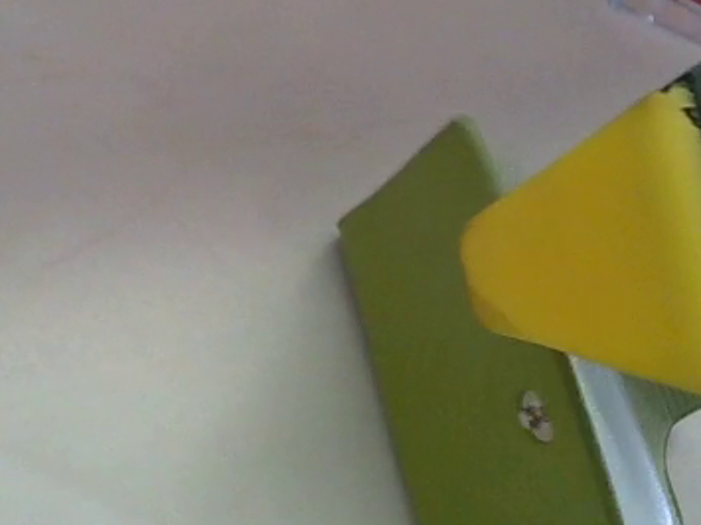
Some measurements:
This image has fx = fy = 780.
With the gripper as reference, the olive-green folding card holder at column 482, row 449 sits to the right.
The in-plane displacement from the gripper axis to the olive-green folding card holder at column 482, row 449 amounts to 3.0cm to the right and 4.6cm down.
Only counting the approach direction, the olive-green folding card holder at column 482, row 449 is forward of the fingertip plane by 4.7cm.
